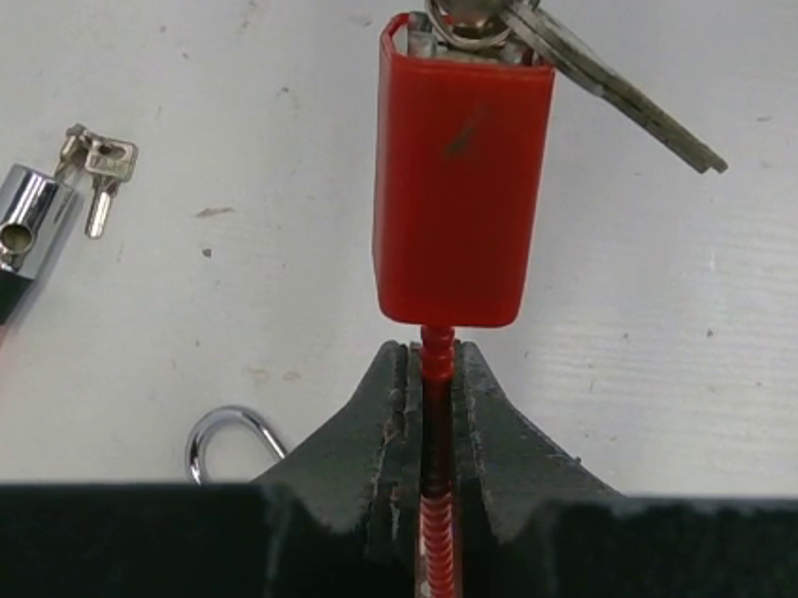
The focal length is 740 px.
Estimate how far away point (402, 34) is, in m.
0.080
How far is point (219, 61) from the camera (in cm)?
30.6
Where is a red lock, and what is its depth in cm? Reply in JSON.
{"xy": [461, 121], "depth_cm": 7.7}
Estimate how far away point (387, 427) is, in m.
0.097
